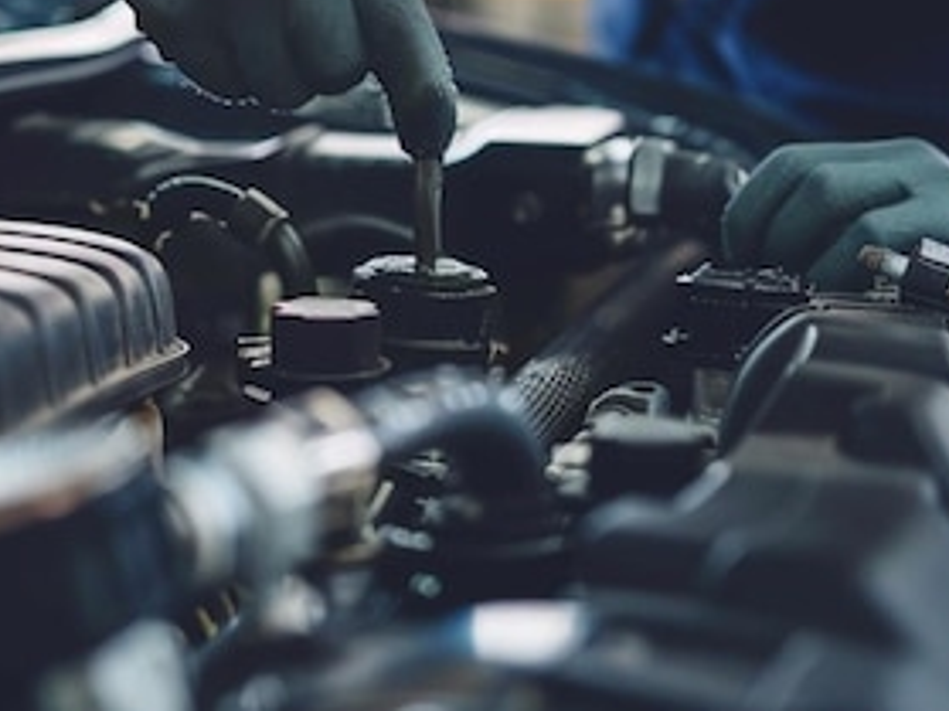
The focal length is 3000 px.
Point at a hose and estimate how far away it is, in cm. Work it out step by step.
Position in the image: (600, 341)
Endpoints: (528, 423), (695, 243)
Size in pixels = √((695 - 528)² + (423 - 243)²) = 246 px
True size ≈ 9.5 cm
Depth = focal length × true size / size in pixels = 3000 × 9.5 / 246 = 115.9 cm
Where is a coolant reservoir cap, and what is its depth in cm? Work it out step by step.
Position in the image: (430, 307)
Endpoints: (355, 273), (494, 338)
Size in pixels = √((494 - 355)² + (338 - 273)²) = 153 px
True size ≈ 5.7 cm
Depth = focal length × true size / size in pixels = 3000 × 5.7 / 153 = 111.8 cm
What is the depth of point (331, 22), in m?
1.228
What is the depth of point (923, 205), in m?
1.215
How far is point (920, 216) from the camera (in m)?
1.208
